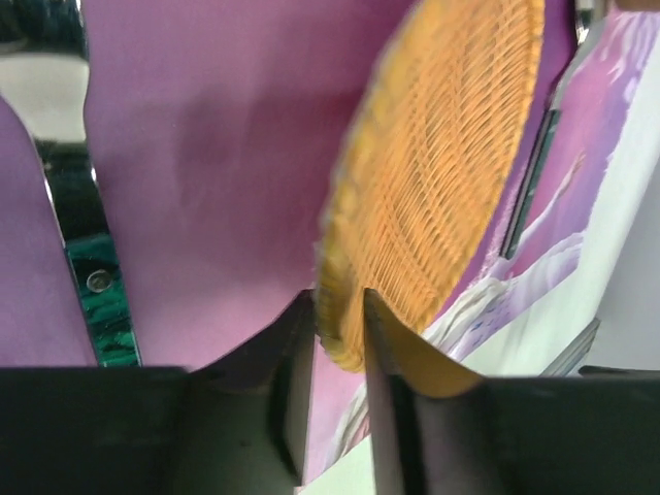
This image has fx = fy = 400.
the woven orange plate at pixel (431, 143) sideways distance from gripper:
3.9 centimetres right
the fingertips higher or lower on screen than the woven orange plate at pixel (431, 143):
lower
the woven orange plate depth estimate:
16.8 centimetres
